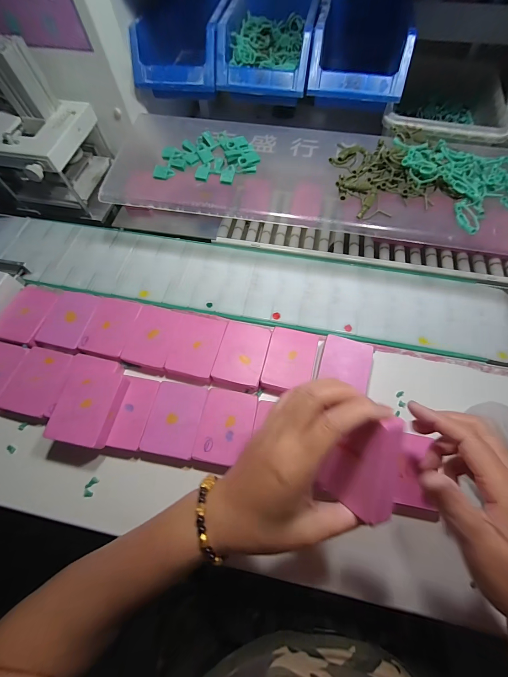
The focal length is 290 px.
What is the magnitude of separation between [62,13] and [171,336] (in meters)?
0.43

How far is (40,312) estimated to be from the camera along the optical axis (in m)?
0.39

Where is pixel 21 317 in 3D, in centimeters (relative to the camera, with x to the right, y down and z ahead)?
(-30.2, -2.9, 38.6)

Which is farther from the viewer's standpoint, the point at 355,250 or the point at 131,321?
the point at 355,250

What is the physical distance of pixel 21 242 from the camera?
18.25 inches

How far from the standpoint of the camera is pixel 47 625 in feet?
0.73

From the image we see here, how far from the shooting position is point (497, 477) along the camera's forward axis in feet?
0.64

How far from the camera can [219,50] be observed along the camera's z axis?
14.76 inches

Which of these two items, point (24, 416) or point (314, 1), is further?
point (314, 1)

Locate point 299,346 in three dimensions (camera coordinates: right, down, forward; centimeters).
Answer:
(5.7, 0.9, 35.5)

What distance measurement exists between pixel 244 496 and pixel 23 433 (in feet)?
0.98

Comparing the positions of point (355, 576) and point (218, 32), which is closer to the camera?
point (355, 576)

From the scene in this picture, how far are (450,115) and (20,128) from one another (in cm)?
68.4

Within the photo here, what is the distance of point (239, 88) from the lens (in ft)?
1.28

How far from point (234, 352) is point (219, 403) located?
0.207 feet

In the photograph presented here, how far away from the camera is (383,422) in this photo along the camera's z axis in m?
0.20

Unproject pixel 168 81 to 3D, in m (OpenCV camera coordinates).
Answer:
(-0.124, -0.374, 0.413)

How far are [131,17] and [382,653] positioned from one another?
2.646ft

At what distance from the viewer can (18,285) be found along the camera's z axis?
1.349 feet

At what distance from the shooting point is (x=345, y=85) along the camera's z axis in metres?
0.37

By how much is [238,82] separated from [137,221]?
251 mm

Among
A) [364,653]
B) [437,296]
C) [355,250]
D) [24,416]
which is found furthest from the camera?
[355,250]

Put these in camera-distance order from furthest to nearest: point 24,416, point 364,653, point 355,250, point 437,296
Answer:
point 355,250 → point 437,296 → point 24,416 → point 364,653
